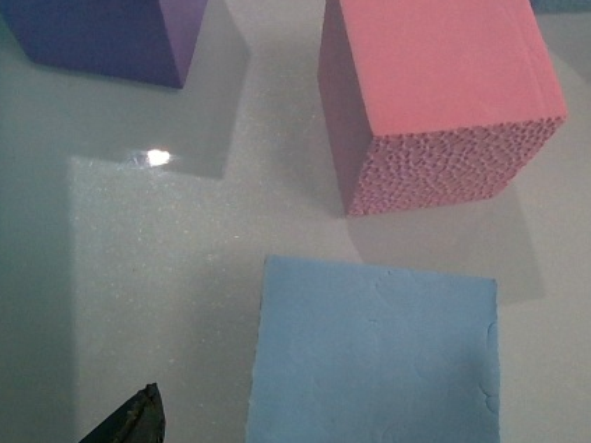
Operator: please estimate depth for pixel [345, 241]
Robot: Estimated at 0.205 m.
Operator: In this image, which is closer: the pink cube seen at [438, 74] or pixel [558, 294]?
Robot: Pretty sure it's the pink cube seen at [438, 74].
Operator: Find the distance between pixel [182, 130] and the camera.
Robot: Somewhere near 0.220 m.
